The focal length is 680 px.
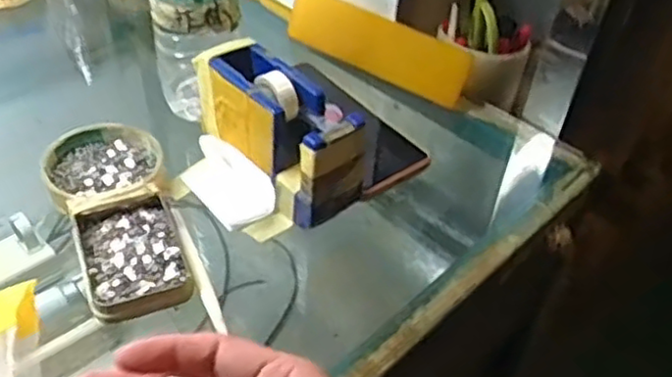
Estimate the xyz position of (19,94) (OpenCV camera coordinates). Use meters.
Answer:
(-0.393, -0.117, 0.841)

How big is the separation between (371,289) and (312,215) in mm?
239

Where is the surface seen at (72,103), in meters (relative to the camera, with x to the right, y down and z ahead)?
(-0.341, -0.110, 0.877)

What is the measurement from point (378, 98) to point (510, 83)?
13.1 centimetres

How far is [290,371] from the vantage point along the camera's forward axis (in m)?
0.286

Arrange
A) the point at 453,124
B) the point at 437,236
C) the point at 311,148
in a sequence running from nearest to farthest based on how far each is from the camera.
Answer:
the point at 311,148
the point at 453,124
the point at 437,236

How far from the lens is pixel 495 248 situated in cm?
48.2

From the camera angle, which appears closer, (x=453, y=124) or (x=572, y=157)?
(x=572, y=157)

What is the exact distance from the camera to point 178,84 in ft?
1.826

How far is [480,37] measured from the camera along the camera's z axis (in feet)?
2.063

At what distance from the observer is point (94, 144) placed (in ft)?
1.682

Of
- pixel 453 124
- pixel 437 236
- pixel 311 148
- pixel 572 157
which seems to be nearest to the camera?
pixel 311 148

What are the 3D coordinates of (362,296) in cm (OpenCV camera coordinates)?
(2.6, 10.6, 66.4)

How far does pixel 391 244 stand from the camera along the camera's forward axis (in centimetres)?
71.0

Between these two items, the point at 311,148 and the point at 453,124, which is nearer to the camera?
the point at 311,148

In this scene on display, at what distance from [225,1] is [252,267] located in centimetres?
26.8

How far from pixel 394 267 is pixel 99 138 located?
320mm

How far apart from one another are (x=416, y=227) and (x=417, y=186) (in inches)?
2.01

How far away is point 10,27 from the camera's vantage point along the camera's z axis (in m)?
0.734

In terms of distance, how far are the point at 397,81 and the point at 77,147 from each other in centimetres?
27.5

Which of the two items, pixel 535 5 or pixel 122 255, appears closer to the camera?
pixel 122 255

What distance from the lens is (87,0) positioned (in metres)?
0.833

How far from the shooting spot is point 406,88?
60.7 centimetres
